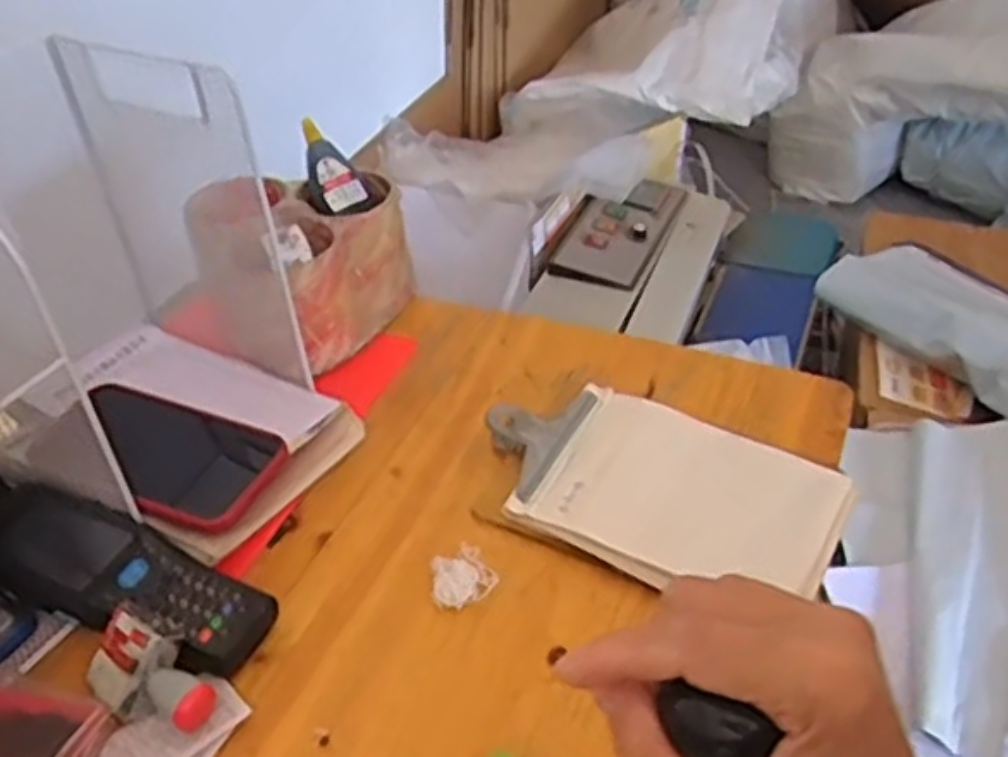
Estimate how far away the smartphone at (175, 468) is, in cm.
62.3
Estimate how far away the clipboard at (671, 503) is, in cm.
64.2
